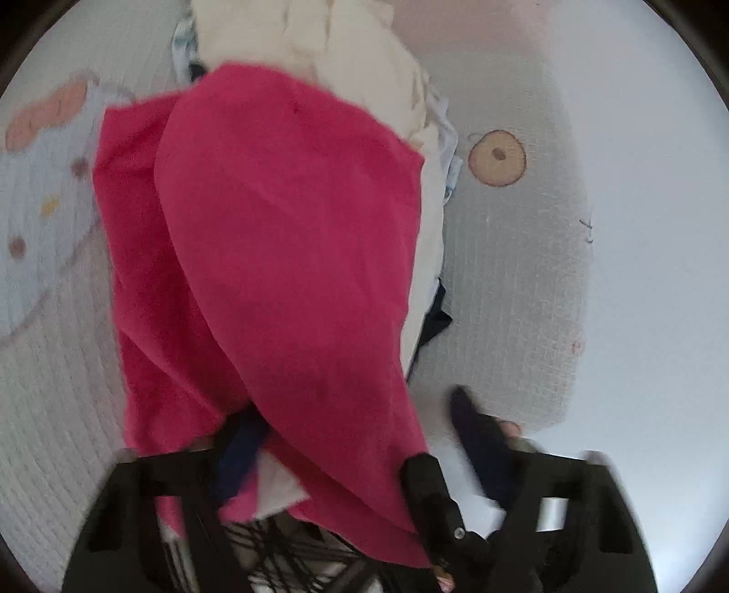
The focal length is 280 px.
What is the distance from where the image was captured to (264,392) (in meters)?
0.096

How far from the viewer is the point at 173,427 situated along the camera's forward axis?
9.7 centimetres

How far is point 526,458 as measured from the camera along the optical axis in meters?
0.063

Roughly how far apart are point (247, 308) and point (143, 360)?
5.9 centimetres

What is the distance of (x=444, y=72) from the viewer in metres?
0.200

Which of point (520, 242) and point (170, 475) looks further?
point (520, 242)

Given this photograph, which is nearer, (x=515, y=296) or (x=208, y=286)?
(x=208, y=286)

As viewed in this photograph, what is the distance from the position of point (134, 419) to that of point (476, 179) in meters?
0.302

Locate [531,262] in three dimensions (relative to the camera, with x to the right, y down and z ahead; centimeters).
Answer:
(15.7, -4.0, 22.4)

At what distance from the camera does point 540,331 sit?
9.34 inches

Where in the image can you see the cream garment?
[345,58]

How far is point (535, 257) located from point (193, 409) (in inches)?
10.96

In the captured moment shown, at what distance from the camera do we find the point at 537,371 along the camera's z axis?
0.249 meters

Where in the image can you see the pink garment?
[281,256]

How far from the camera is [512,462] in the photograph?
6.6 centimetres

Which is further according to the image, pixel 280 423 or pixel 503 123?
pixel 503 123

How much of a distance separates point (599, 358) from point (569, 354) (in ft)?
0.220

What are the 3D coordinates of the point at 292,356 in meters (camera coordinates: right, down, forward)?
(-0.026, 0.019, 0.102)

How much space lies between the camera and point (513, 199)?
0.707 feet
